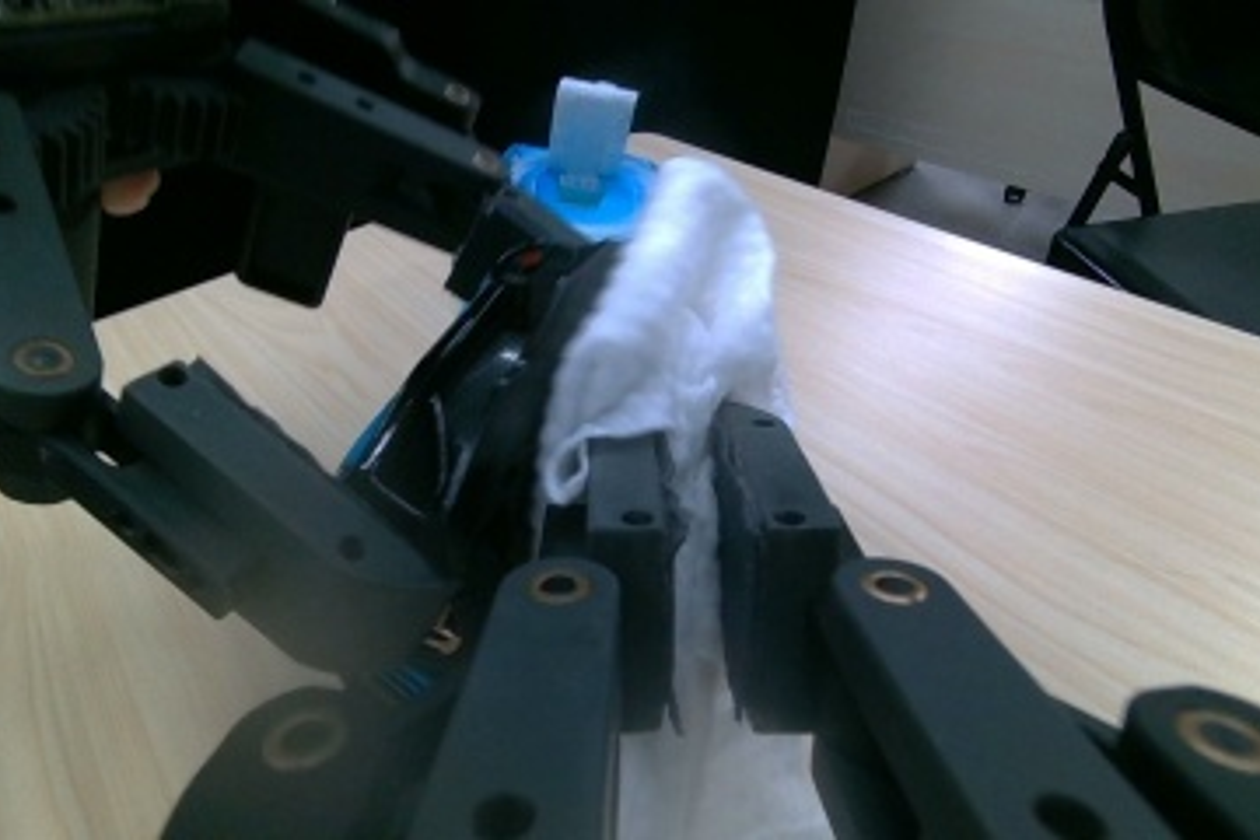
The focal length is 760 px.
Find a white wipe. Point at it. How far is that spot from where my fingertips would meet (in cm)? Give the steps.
Where the fingertips would meet: pixel (679, 463), depth ≈ 11.2 cm
White wipe: pixel (586, 138), depth ≈ 37.0 cm
Ahead = object depth - fingertip depth = 37.0 - 11.2 = 25.8 cm
Right of the fingertips ≈ -2.5 cm
Down from the fingertips ≈ -14.3 cm
Straight-line distance = √(ahead² + right² + down²) = √(25.8² + (-2.5)² + (-14.3)²) = 29.6 cm
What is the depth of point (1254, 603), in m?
0.26
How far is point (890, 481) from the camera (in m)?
0.32
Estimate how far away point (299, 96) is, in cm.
12.8
